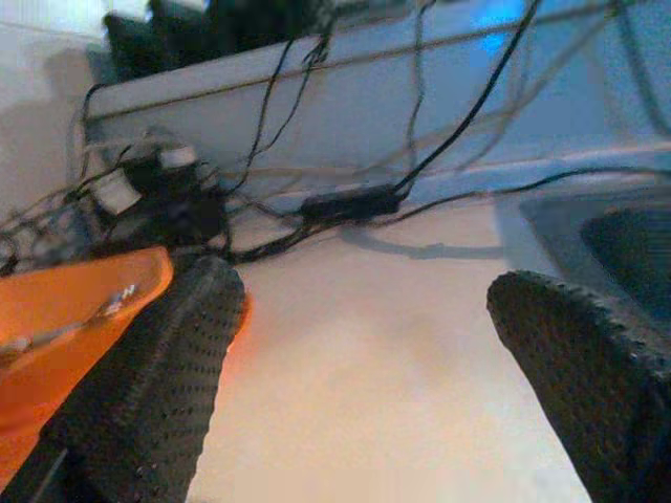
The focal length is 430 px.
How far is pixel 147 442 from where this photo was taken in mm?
61

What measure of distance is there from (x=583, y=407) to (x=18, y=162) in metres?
0.704

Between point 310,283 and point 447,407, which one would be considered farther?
point 310,283

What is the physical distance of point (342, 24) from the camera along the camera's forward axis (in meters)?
0.495

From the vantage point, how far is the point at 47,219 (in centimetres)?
59.4

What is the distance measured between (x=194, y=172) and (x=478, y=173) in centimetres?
38.2

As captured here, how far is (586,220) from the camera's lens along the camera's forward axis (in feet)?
1.395

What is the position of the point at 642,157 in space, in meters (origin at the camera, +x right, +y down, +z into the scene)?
(0.355, -0.112, 0.494)

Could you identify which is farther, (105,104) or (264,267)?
(105,104)

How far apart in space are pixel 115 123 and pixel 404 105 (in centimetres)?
45.1

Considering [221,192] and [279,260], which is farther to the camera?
[221,192]

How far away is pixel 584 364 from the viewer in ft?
0.228

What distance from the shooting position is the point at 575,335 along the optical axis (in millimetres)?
72

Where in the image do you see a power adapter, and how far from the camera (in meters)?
[351, 199], 0.550 meters

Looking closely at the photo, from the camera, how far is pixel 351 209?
54.7cm

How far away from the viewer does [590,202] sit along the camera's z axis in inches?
17.98

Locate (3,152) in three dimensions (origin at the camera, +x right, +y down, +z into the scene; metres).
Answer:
(-0.439, -0.133, 0.556)

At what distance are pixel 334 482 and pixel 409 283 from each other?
0.199 meters
